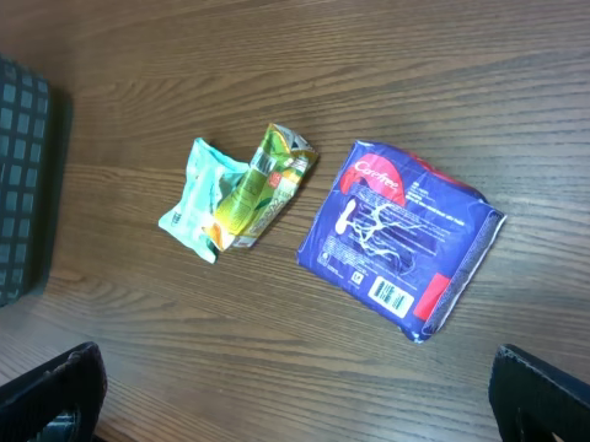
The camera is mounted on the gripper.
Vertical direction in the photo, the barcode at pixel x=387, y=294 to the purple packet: up.
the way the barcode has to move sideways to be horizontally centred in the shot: left.
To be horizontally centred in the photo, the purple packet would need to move left.
